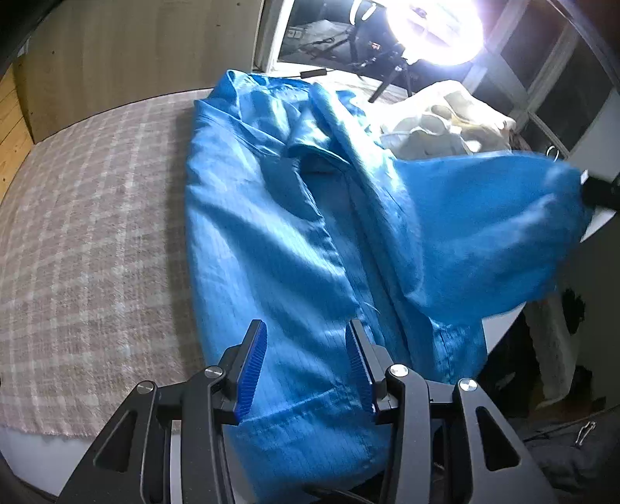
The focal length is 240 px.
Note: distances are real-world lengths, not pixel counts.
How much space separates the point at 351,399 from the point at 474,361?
0.16 metres

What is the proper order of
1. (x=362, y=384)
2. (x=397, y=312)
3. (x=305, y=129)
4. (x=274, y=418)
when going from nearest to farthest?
(x=362, y=384) → (x=274, y=418) → (x=397, y=312) → (x=305, y=129)

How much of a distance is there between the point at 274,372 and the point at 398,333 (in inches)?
4.82

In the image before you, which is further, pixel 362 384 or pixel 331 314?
pixel 331 314

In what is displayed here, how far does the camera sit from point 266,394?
0.493ft

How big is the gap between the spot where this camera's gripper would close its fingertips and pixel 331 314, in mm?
65

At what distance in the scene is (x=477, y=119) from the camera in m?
0.32

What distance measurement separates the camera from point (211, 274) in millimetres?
179

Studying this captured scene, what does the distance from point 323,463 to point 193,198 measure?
0.831 ft

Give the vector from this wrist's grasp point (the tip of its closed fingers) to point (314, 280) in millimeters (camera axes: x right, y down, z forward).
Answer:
(7, -18, 69)

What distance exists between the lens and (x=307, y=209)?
229 millimetres

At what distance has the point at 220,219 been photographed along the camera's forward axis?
20.1cm

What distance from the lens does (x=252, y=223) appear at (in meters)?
0.21

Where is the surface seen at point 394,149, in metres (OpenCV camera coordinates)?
(0.154, -0.197, 0.368)

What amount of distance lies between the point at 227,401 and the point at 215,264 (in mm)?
134

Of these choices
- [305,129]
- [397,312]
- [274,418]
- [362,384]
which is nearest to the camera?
[362,384]

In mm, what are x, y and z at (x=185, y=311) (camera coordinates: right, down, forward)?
(-102, 42, 180)

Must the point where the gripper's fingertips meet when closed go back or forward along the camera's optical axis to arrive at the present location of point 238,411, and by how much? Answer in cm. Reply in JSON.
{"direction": "back", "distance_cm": 6.5}

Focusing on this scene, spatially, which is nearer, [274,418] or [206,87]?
[274,418]

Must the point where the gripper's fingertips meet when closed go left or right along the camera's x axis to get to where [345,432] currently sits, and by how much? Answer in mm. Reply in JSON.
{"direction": "right", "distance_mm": 31}

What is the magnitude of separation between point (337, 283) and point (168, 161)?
0.849 ft

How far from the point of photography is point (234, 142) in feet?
0.82

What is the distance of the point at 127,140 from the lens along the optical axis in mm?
255

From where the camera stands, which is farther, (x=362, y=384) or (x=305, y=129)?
(x=305, y=129)

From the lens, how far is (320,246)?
0.22 metres

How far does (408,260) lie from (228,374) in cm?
20.2

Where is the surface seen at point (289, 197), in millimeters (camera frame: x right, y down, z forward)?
(-18, -63, 233)
